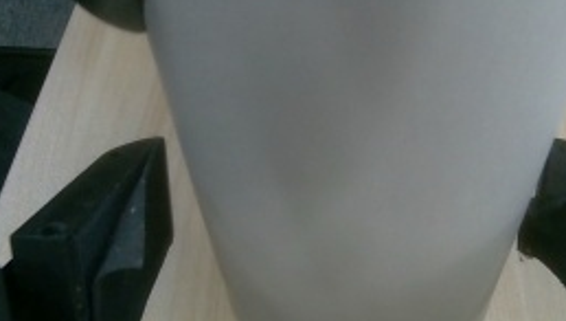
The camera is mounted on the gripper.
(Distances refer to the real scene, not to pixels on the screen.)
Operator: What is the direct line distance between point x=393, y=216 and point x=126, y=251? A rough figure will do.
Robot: 41mm.
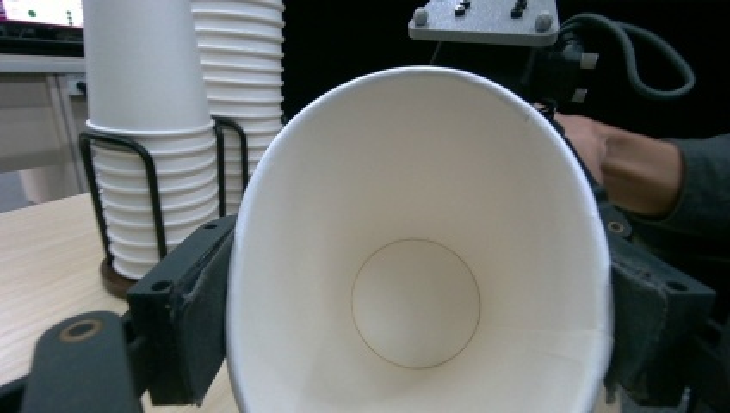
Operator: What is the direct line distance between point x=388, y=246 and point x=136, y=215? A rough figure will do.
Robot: 225mm.
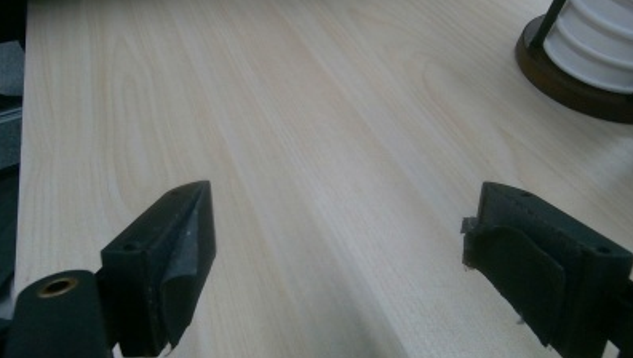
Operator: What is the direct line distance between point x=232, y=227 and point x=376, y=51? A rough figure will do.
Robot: 163mm.
